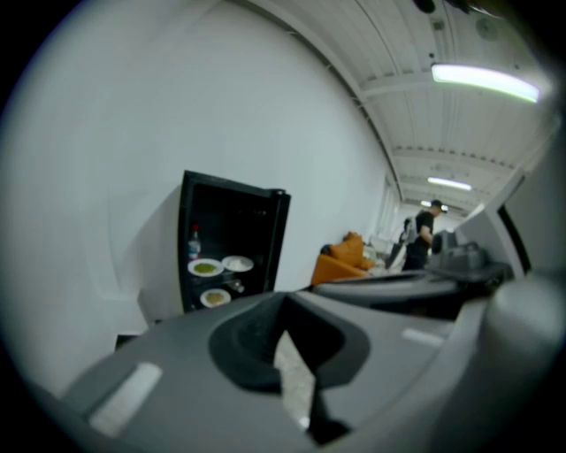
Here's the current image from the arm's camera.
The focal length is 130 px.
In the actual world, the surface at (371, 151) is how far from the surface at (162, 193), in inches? about 112.8 inches
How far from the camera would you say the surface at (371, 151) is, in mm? about 1959 millimeters
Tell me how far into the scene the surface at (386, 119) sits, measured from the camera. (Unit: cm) about 158.6 centimeters
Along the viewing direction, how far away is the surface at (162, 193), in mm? about 533 millimeters
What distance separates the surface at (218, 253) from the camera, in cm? about 75.4 centimeters
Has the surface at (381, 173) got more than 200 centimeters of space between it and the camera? yes
